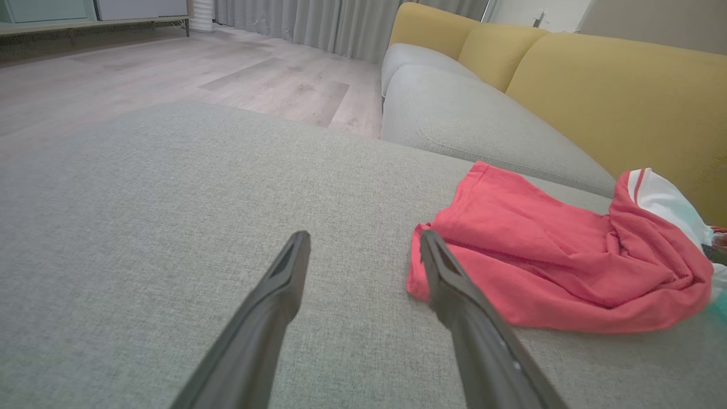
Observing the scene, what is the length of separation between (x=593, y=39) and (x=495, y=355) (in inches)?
55.44

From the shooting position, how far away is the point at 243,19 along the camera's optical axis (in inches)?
122.50

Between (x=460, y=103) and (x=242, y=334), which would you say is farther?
(x=460, y=103)

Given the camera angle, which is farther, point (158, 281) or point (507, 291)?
point (507, 291)

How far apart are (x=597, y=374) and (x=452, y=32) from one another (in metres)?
2.828

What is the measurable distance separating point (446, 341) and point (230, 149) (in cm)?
27.4

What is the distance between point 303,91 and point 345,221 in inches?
70.01

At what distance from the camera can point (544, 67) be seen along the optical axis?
1180 millimetres

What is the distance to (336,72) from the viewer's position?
2.414 metres

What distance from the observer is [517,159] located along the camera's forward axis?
60.9 cm

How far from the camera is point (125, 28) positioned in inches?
79.37

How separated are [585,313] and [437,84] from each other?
966 millimetres

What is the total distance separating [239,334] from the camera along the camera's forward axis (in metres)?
0.064

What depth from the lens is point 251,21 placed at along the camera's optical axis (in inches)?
123.08

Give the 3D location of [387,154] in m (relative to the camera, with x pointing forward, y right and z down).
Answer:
(0.370, 0.031, -0.085)

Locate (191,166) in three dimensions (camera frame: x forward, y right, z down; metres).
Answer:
(0.254, -0.160, -0.047)

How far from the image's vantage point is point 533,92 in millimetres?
1211

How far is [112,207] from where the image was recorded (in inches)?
7.80

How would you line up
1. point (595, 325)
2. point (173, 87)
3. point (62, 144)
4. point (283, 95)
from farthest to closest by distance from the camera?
1. point (283, 95)
2. point (173, 87)
3. point (62, 144)
4. point (595, 325)

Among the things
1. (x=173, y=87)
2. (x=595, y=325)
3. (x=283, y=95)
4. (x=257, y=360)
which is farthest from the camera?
(x=283, y=95)

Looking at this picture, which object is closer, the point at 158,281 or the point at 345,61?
the point at 158,281

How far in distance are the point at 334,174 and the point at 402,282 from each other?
0.467 ft

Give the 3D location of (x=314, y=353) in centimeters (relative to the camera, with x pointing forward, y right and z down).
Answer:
(15.2, -2.8, 7.5)
